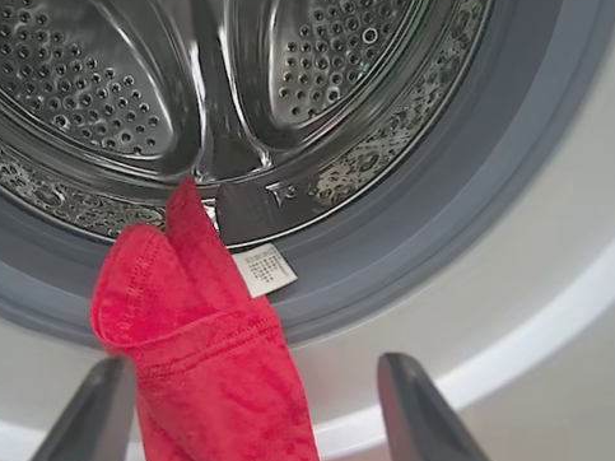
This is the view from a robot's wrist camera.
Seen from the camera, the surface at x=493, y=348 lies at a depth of 34 centimeters.
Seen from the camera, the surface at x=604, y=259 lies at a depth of 31 centimeters.
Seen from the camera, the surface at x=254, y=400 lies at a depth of 27 centimeters.
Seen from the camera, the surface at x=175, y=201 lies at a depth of 31 centimeters.
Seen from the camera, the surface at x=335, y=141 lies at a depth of 32 centimeters.
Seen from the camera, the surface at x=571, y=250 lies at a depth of 31 centimeters.
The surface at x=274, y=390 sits 28 centimeters from the camera.
